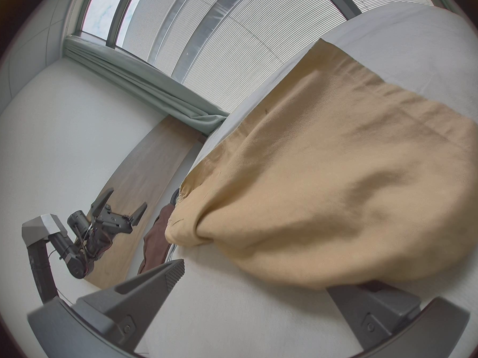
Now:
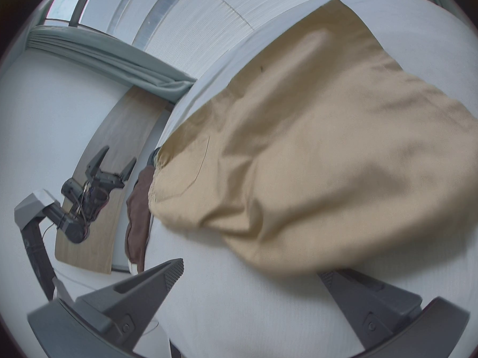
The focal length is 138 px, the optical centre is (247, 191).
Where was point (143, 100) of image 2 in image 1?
[177, 130]
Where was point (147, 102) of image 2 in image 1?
[181, 132]
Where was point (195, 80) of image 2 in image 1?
[228, 115]
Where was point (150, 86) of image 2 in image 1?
[184, 118]
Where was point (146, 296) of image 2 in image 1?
on the gripper
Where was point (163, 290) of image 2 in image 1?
on the gripper
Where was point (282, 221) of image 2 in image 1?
moved
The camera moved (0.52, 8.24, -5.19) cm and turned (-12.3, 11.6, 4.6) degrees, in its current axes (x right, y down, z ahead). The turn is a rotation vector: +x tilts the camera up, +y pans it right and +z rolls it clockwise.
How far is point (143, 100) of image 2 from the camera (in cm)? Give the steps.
Match in image 1: (177, 130)
Lens distortion: too large to triangulate
Depth by eye ≈ 89.9 cm
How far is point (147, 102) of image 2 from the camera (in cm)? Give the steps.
Match in image 1: (181, 132)
Lens distortion: too large to triangulate
Depth by eye ≈ 92.5 cm
